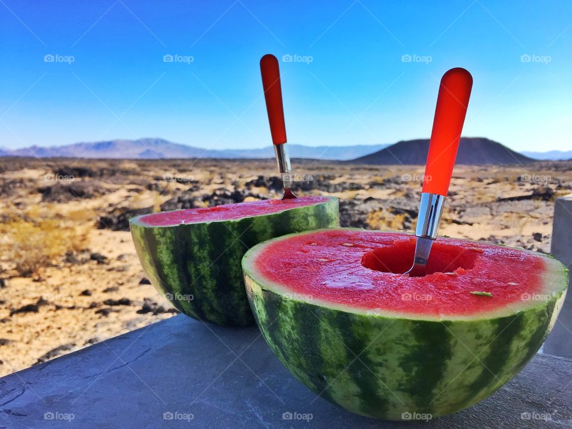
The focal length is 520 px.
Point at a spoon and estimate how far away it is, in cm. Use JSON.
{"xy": [441, 162], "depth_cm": 36.5}
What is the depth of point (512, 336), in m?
0.340
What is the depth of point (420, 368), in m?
0.337
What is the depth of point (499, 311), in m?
0.333
